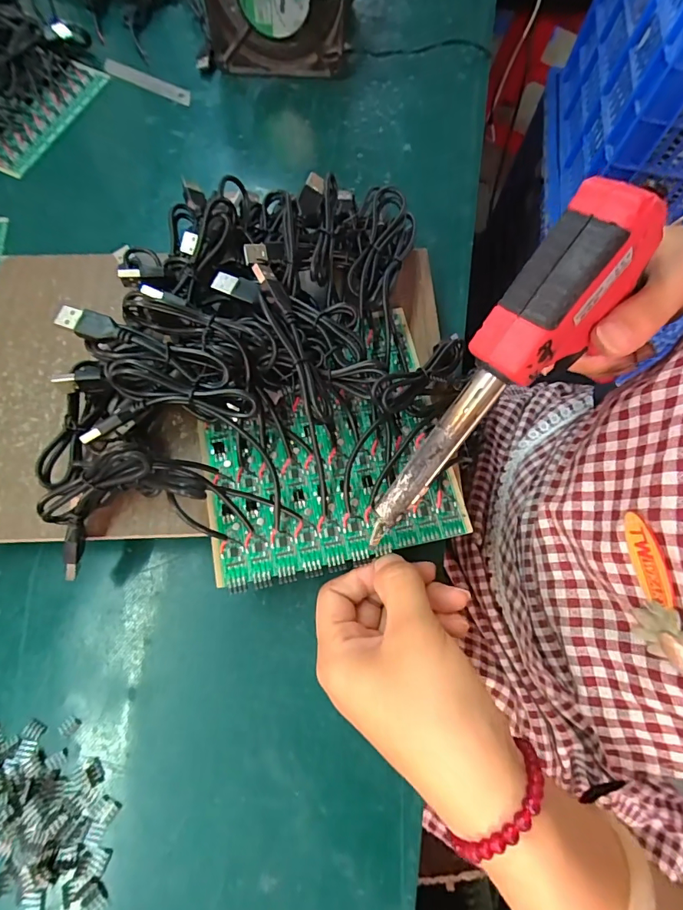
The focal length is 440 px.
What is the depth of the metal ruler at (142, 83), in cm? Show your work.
Edges: (103, 64), (190, 100)
True size ≈ 8.8 cm
Size in pixels = √((190 - 103)² + (100 - 64)²) = 94 px
Depth = focal length · true size / size in pixels = 440 · 8.8 / 94 = 41.2 cm
